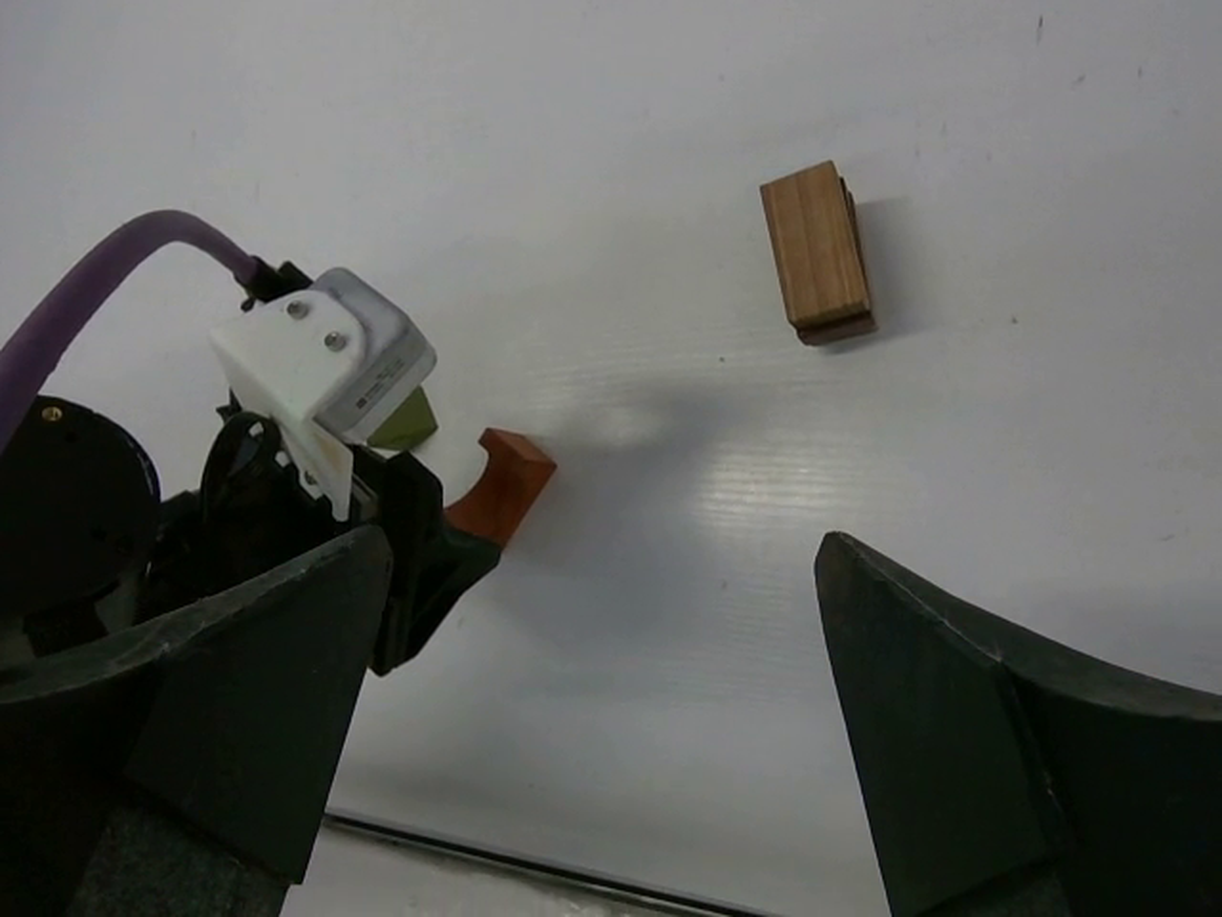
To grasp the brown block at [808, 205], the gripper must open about 1.3 in.
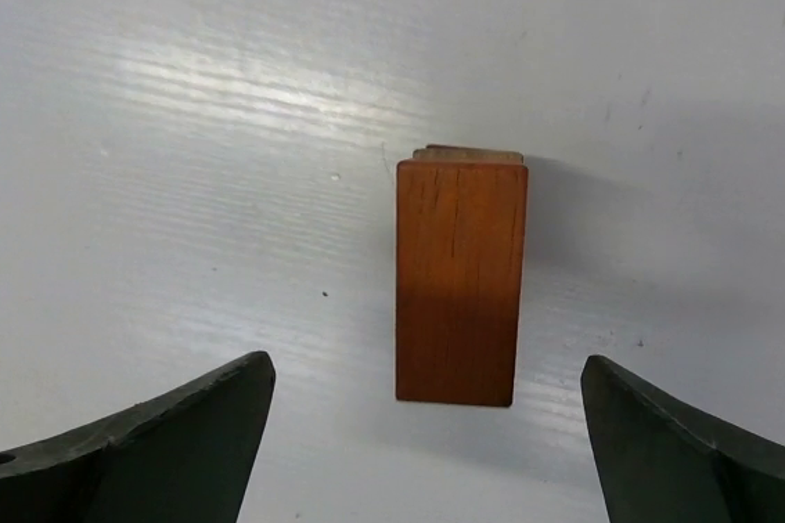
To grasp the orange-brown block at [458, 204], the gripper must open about 1.1 in.
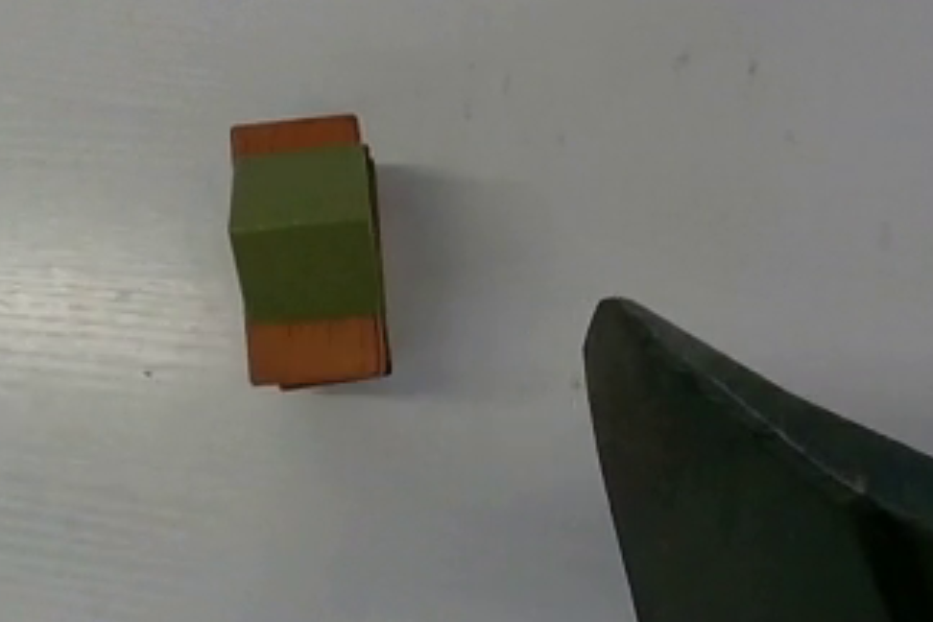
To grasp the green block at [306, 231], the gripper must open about 1.2 in.
